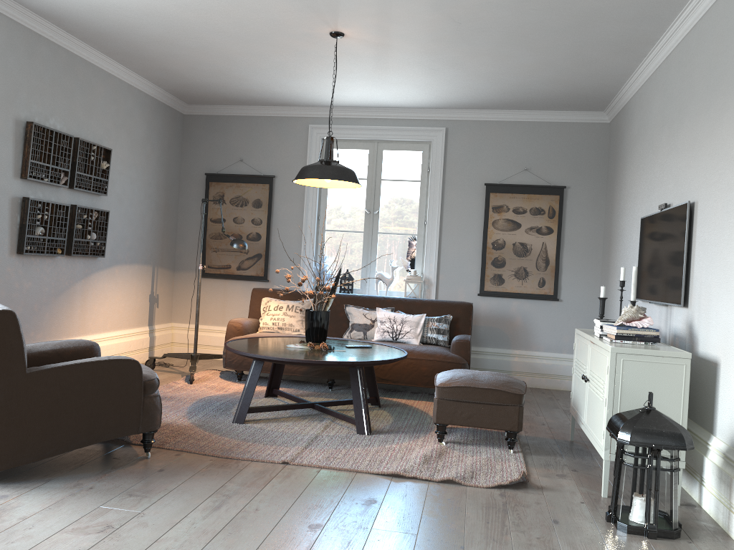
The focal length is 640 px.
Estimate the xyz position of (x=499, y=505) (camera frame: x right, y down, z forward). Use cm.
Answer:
(62, 110, 298)

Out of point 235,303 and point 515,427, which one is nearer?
point 515,427

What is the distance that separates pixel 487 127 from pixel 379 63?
1727 millimetres

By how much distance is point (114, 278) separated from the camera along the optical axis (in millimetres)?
5833

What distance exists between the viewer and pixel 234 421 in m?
4.15

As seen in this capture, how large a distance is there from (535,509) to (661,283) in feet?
6.11

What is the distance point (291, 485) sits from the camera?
3.09 meters

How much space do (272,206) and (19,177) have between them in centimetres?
269

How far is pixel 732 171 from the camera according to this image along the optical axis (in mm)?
3116

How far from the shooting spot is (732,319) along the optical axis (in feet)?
9.86

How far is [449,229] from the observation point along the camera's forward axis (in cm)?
649

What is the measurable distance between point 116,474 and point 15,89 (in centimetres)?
293

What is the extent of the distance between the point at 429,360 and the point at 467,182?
213 cm

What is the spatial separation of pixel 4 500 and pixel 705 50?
13.8 ft

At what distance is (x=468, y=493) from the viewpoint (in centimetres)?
312

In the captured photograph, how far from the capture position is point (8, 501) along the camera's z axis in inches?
105

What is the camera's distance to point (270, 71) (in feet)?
18.2

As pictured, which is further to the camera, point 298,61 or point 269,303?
point 269,303

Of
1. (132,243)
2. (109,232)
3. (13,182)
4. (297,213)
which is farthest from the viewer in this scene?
(297,213)

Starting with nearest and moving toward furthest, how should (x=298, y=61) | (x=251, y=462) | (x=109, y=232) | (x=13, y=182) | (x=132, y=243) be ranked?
1. (x=251, y=462)
2. (x=13, y=182)
3. (x=298, y=61)
4. (x=109, y=232)
5. (x=132, y=243)

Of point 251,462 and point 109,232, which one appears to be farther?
point 109,232

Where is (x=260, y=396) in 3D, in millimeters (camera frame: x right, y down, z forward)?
(-842, 994, 5029)

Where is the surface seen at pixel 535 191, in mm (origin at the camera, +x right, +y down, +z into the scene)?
(1666, -787, 6302)
